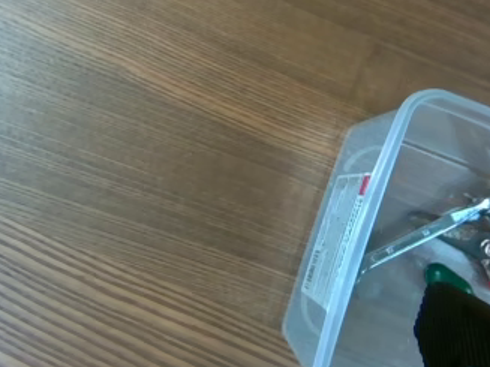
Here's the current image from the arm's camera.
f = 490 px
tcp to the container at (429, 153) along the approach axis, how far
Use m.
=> About 0.246m along the axis.
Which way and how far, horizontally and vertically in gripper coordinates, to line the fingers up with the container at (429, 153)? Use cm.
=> Shift 17.5cm to the right and 9.9cm down.
